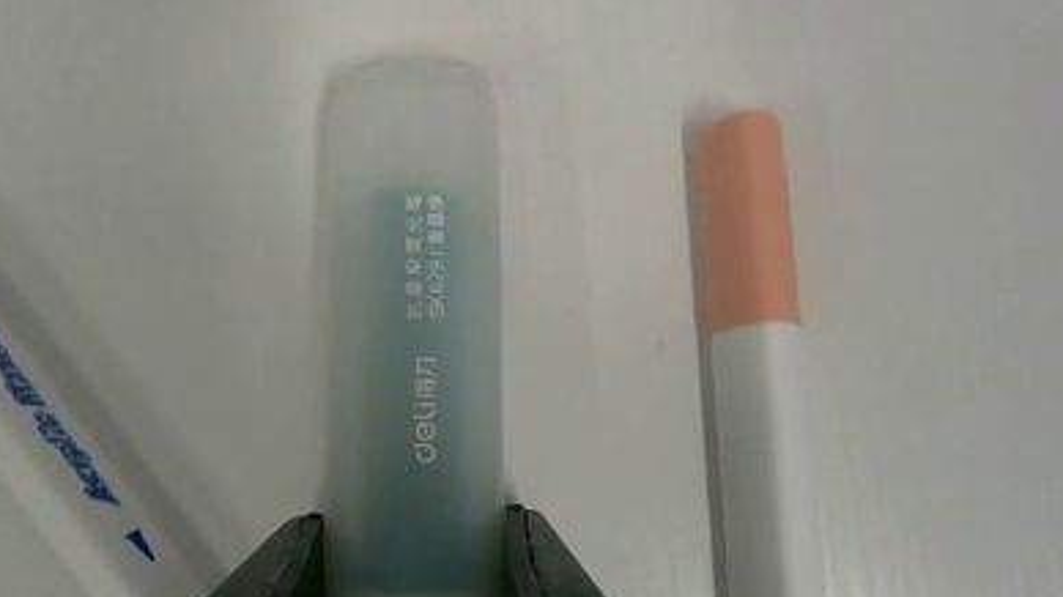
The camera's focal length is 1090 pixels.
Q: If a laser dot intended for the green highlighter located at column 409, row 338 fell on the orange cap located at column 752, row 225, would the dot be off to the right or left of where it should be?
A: right
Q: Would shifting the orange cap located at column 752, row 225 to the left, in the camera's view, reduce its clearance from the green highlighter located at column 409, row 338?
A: yes
